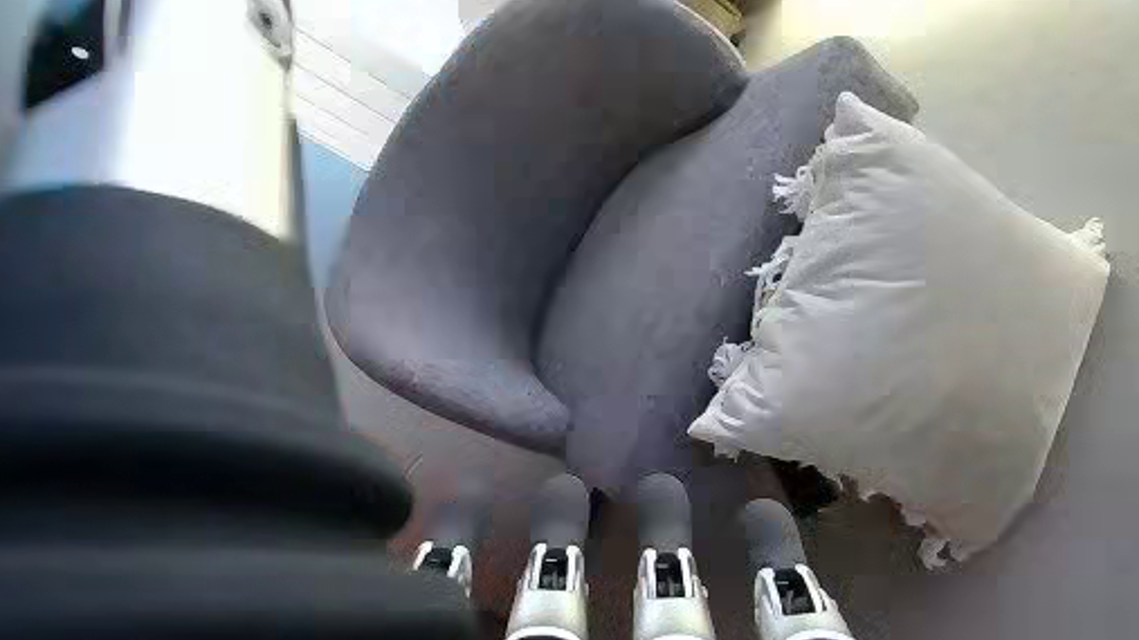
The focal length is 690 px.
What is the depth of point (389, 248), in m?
1.240
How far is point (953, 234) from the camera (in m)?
0.696
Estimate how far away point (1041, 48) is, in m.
1.099
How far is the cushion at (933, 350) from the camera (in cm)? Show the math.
Real size ≈ 31.8 cm
Opposite edges: (786, 272), (1058, 417)
Apparent size = √((1058 - 786)² + (417 - 272)²) = 308 px
Distance from the camera = focal length × real size / apparent size = 690 × 31.8 / 308 = 71.2 cm
